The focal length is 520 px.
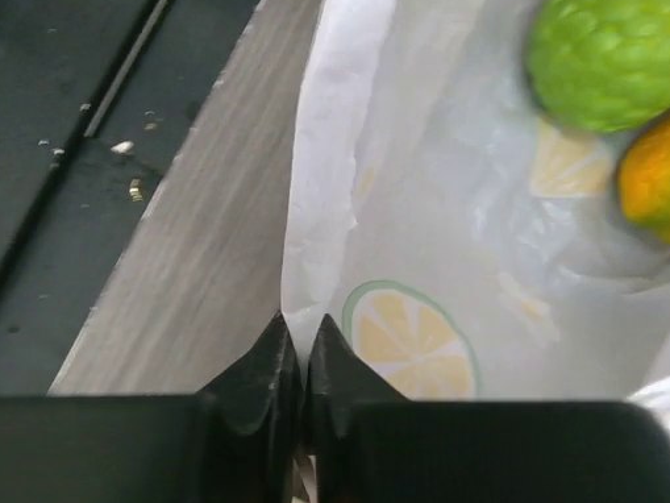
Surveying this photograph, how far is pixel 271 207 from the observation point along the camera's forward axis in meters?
0.238

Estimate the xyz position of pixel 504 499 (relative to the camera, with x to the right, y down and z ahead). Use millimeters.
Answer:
(10, 15, 31)

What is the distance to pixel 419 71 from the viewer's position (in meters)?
0.249

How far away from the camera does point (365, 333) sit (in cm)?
24.8

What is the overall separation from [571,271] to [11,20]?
287 mm

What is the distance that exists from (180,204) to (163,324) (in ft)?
0.179

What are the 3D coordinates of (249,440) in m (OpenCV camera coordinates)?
(-0.010, 0.023, 0.061)

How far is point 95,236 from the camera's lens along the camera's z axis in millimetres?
231

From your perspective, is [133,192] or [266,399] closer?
[266,399]

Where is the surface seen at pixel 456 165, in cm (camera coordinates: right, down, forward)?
(6.0, -4.2, 25.8)

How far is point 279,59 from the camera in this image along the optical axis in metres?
0.238

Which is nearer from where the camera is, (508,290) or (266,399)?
(266,399)

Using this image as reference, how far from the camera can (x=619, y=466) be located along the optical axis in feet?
0.106

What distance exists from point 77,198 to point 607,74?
23.6 cm

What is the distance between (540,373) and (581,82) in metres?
0.141

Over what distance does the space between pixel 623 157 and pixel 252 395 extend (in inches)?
10.00

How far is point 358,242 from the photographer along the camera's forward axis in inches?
9.69

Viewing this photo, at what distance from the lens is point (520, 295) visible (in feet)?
0.880

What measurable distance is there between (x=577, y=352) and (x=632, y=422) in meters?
0.262

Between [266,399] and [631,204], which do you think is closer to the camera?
[266,399]

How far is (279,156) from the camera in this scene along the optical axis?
238 mm
